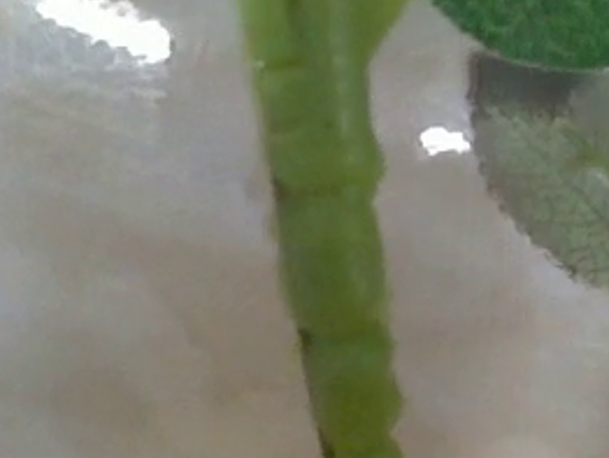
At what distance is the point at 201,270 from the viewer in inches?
3.57

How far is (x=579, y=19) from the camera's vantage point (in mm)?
74

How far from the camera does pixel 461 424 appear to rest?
9.6 centimetres

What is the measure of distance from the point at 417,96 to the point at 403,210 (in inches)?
0.44

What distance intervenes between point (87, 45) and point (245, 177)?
0.019 metres

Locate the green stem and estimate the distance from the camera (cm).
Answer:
(333, 233), 6.1 cm

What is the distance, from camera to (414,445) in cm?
9.6

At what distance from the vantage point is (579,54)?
0.076 meters

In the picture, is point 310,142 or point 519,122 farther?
point 519,122

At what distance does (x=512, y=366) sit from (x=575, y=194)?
0.019 meters

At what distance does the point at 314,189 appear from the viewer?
6.0 cm

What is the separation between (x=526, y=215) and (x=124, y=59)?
0.041 metres

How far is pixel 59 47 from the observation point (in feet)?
0.277

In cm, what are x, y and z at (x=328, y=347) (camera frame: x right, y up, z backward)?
(0.2, -0.8, -6.5)

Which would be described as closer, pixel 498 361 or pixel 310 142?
pixel 310 142

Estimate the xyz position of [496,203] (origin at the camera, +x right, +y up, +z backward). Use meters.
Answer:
(0.019, 0.003, -0.089)

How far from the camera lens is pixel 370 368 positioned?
6.5 cm
